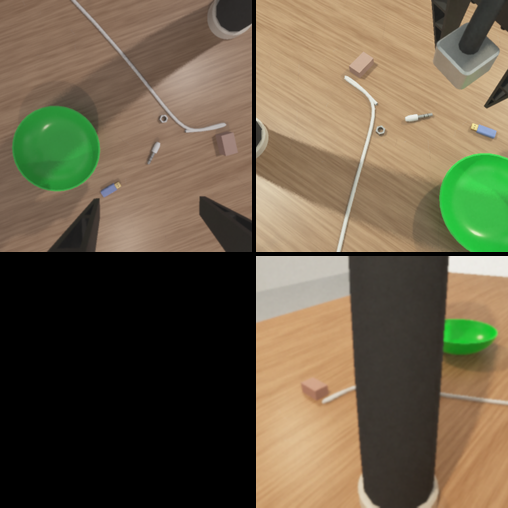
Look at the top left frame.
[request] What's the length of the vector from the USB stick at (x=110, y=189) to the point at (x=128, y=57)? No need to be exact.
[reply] 29 cm
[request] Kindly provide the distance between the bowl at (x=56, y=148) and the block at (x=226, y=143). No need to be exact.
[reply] 37 cm
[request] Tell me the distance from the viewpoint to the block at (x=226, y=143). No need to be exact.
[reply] 35 cm
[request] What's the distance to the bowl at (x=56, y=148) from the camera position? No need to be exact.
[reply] 33 cm
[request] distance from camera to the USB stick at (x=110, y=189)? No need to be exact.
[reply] 34 cm
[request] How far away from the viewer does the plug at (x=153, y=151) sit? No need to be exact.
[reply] 34 cm
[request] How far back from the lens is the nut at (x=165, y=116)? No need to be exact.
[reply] 34 cm
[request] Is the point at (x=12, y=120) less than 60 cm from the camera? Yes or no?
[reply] Yes
